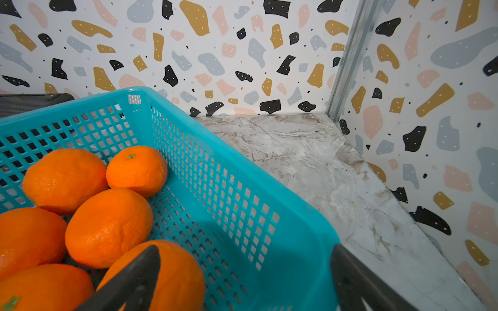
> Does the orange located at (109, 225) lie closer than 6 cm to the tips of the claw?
No
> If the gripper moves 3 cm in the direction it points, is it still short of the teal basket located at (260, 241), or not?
Yes
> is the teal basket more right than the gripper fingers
Yes
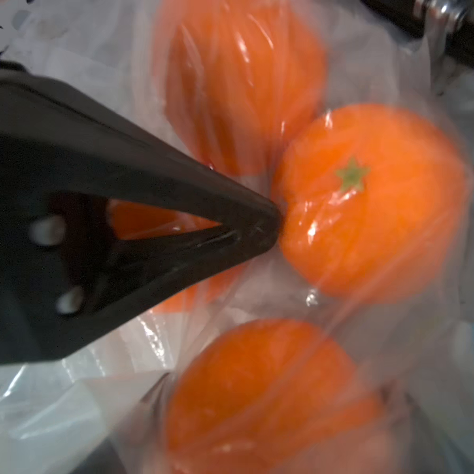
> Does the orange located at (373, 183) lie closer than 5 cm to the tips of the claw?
No
